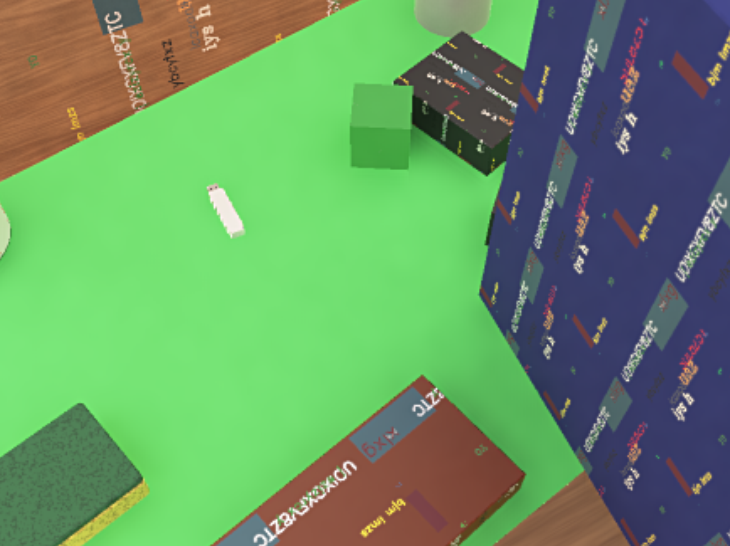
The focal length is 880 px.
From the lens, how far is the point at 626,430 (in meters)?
0.419

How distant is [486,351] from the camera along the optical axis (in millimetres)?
527

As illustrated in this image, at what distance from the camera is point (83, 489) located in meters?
0.452

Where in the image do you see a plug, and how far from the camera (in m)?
[226, 210], 0.580 m

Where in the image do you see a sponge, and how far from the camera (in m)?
(37, 503), 0.448 m

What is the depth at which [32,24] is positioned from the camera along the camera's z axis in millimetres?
880

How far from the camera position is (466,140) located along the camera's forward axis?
1.957ft

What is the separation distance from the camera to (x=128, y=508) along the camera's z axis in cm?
46.8

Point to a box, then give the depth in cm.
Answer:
(466, 99), 60.6 cm

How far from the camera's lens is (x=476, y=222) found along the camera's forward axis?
583 millimetres

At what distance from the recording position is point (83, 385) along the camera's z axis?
514 millimetres
